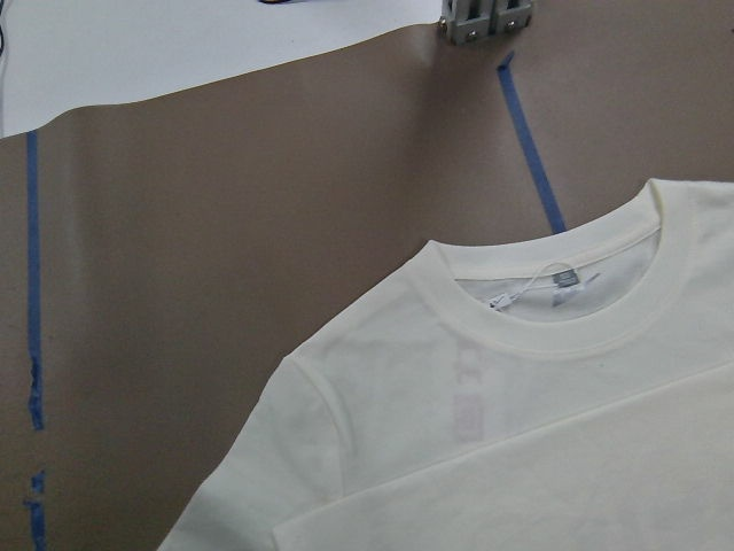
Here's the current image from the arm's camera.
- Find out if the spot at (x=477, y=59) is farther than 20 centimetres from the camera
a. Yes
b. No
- a. Yes
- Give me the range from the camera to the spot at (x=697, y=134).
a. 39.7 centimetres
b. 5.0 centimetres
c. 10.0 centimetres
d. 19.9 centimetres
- a. 39.7 centimetres
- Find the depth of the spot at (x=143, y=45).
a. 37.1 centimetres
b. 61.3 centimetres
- b. 61.3 centimetres
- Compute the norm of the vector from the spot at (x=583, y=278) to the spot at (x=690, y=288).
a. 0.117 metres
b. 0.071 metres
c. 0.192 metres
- b. 0.071 metres
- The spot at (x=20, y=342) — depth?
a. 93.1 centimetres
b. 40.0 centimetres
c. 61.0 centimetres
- b. 40.0 centimetres
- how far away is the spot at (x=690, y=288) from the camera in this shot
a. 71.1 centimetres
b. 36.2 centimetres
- b. 36.2 centimetres
